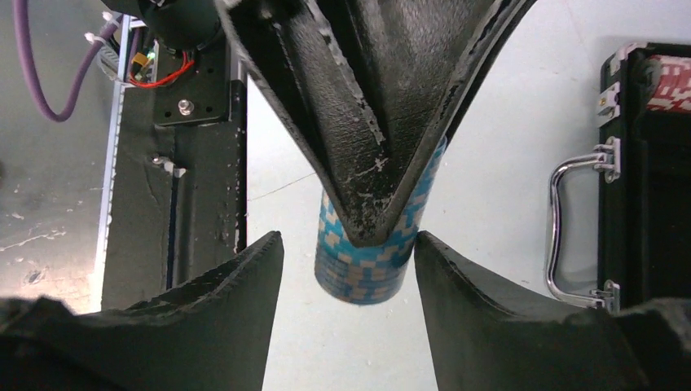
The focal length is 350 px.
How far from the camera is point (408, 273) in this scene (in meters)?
0.28

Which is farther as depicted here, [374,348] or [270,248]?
[374,348]

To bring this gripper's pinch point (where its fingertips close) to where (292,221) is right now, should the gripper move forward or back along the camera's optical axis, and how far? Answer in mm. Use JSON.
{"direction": "forward", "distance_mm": 146}

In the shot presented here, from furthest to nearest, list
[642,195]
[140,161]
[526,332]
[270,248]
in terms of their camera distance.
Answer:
[140,161], [642,195], [270,248], [526,332]

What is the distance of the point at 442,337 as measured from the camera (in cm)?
10.2

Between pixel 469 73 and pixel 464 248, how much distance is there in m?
0.22

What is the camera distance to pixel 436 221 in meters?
0.28

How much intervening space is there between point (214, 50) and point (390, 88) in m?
0.31

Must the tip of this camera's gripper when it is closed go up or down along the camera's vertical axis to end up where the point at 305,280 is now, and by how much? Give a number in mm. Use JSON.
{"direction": "down", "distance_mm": 50}

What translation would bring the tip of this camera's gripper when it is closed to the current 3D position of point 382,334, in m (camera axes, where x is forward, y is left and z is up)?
(0.117, -0.027, -0.088)

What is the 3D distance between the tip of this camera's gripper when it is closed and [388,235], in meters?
0.04

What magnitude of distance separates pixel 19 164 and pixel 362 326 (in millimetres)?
362

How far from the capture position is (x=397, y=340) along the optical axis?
26.5cm

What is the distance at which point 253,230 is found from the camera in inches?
11.70

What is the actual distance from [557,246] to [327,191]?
0.23 meters

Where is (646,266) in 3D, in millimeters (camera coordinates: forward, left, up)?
(221, -190, -45)

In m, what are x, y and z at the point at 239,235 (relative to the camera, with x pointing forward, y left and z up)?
(0.295, 0.092, -0.034)

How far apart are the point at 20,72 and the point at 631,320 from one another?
1.691 feet

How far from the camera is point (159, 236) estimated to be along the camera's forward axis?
0.30 m

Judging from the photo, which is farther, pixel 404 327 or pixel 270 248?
pixel 404 327

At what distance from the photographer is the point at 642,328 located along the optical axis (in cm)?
3.6

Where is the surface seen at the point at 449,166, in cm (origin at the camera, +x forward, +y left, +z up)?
(29.3, -8.4, 2.4)

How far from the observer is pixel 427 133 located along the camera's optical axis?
87 mm

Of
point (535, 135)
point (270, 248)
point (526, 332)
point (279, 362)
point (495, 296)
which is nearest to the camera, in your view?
point (526, 332)

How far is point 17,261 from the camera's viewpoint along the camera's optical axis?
1.021 ft

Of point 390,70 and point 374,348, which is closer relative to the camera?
point 390,70

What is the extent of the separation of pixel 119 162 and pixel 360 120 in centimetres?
31.6
